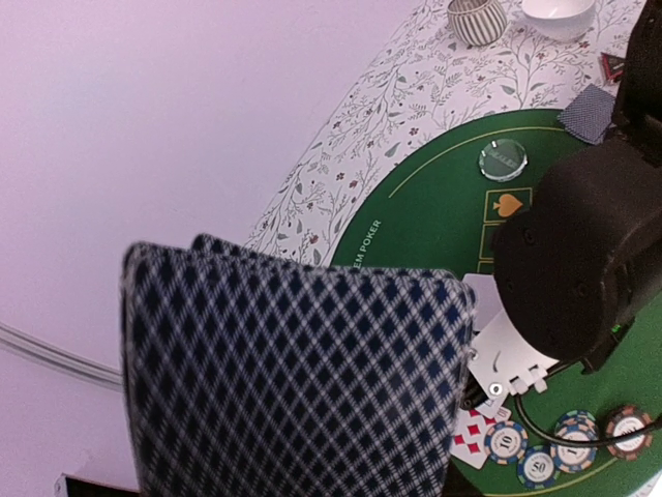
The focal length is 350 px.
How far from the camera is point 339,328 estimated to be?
0.169 feet

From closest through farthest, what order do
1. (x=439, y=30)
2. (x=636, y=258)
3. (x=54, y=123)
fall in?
(x=636, y=258) → (x=54, y=123) → (x=439, y=30)

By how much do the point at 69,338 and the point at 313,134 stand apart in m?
0.617

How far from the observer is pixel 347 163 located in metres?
0.584

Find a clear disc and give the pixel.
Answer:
(504,158)

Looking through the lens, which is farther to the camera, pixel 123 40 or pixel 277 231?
pixel 277 231

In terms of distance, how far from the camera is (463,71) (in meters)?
0.506

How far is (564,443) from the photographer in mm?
206

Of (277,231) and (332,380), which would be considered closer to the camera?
(332,380)

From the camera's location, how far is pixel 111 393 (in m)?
0.538

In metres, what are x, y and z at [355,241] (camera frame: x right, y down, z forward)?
(0.037, -0.004, 0.485)

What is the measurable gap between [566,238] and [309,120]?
641 millimetres

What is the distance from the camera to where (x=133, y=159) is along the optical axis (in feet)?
1.653

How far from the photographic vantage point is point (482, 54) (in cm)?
49.8

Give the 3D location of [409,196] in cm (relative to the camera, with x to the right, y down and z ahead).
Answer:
(10.8, -6.4, 46.0)

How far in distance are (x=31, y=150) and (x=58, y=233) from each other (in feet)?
0.464

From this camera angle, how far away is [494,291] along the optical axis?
330 mm

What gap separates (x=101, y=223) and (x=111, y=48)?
0.933ft
